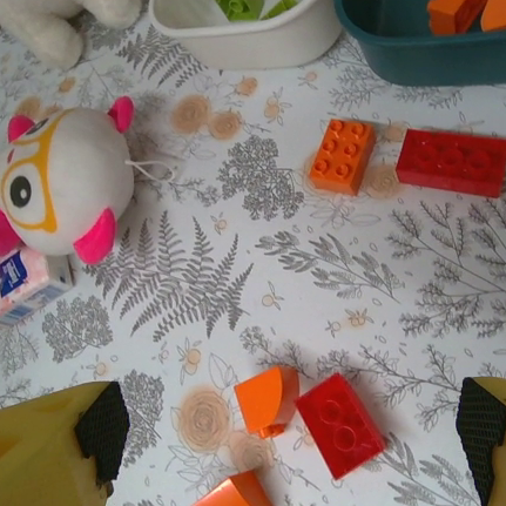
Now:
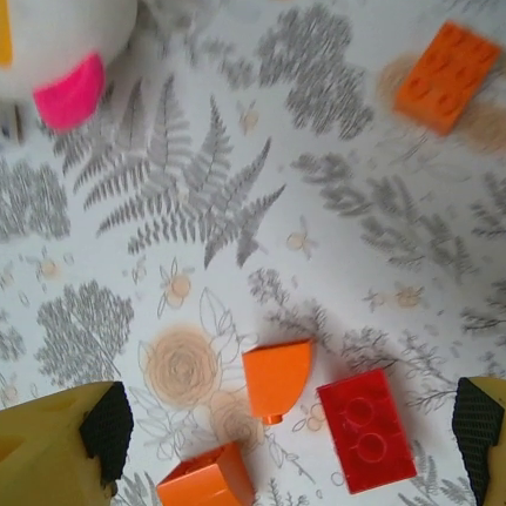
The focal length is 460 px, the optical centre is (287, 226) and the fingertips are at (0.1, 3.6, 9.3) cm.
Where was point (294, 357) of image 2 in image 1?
[270, 378]
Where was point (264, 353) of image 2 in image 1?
[249, 382]
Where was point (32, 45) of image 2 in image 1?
[68, 214]
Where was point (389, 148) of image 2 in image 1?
[319, 215]
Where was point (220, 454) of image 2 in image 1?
[235, 475]
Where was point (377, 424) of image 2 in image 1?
[346, 419]
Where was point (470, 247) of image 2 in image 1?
[393, 268]
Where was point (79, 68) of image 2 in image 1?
[98, 219]
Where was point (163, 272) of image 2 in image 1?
[180, 350]
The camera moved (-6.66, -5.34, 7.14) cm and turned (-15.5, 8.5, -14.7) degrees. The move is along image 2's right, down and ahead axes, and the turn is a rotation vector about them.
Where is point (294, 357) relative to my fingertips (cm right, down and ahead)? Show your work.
In image 1: (270, 378)
Lens distortion: small
With the camera's turn undone = (270, 378) rotated by (15.5, -8.5, 14.7) degrees = (182, 234)
Disparity in y = 234 - 357 = -123 px
Pixels from centre = 234 - 226 = 8 px
Depth = (focal length * move down - pixels from centre * move ahead) / disparity = (460 * (-5.34) - 8 * 7.14) / (-123) = (-2456.4 - 57.12) / (-123) = -2513.52 / (-123) = 20.4 cm
Right of the camera = (x - centre x) * depth / focal length = (294 - 287) * 20.4 / 460 = 0.3 cm
Down from the camera = (y - centre y) * depth / focal length = (357 - 226) * 20.4 / 460 = 5.8 cm
Offset = (right, down, depth) - fingertips = (0.3, 5.8, 20.4) - (0.1, 3.6, 9.3) = (0.2, 2.2, 11.1) cm
Between the fingers? no
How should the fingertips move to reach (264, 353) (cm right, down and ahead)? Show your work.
In image 1: (249, 382)
Lens distortion: small
With the camera's turn undone = (249, 382) rotated by (15.5, -8.5, 14.7) degrees = (161, 233)
Disparity in y = 233 - 353 = -120 px
Pixels from centre = 233 - 226 = 7 px
Depth = (focal length * move down - pixels from centre * move ahead) / disparity = (460 * (-5.34) - 7 * 7.14) / (-120) = (-2456.4 - 49.98) / (-120) = -2506.38 / (-120) = 20.9 cm
Right of the camera = (x - centre x) * depth / focal length = (264 - 287) * 20.9 / 460 = -1.0 cm
Down from the camera = (y - centre y) * depth / focal length = (353 - 226) * 20.9 / 460 = 5.8 cm
Offset = (right, down, depth) - fingertips = (-1.0, 5.8, 20.9) - (0.1, 3.6, 9.3) = (-1.1, 2.2, 11.6) cm
Between the fingers? no
